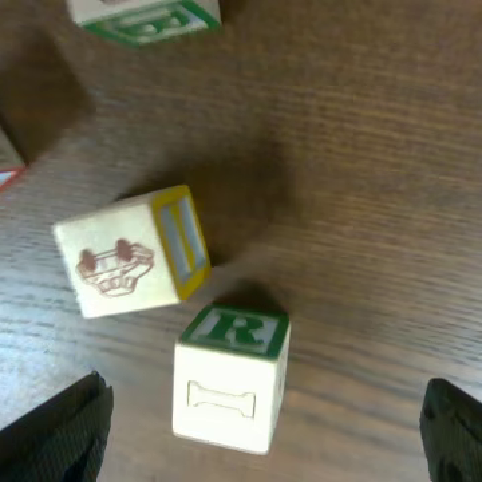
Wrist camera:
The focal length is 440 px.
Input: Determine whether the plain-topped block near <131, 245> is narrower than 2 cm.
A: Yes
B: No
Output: B
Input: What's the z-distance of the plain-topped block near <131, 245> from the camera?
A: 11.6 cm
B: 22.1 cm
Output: A
